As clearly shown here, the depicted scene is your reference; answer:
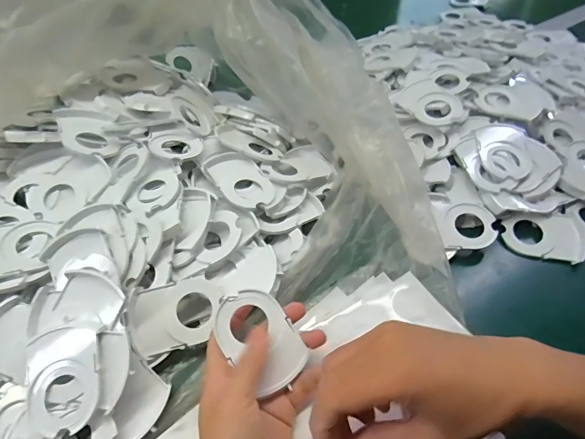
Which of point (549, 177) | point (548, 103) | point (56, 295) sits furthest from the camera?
point (548, 103)

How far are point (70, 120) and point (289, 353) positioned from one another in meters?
0.34

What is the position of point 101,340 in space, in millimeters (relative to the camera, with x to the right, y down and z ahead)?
(-144, 92, 298)

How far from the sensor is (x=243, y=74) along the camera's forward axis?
44.1 centimetres

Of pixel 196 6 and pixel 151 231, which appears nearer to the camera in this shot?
pixel 151 231

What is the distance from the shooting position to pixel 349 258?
38.2 centimetres

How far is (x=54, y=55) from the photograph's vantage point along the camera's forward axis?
0.42m

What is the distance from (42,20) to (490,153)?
1.559 ft

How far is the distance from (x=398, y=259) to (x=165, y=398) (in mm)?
241

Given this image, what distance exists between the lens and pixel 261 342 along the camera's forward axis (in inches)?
11.14

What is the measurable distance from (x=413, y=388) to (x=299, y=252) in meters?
0.20

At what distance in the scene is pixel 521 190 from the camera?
40.8cm

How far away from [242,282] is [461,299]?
0.660ft

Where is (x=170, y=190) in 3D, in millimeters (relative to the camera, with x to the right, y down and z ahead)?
(-117, -28, 379)

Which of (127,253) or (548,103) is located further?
(548,103)

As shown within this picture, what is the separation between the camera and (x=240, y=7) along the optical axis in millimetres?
408

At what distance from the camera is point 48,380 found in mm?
295

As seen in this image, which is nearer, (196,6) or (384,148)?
(384,148)

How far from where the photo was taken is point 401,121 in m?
0.46

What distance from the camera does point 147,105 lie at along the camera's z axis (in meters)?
0.44

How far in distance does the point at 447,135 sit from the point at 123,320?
1.284 feet

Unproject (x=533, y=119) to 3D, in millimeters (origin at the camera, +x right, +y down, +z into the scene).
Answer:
(284, -117, 453)

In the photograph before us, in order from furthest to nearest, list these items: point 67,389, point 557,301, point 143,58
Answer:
point 143,58 → point 557,301 → point 67,389
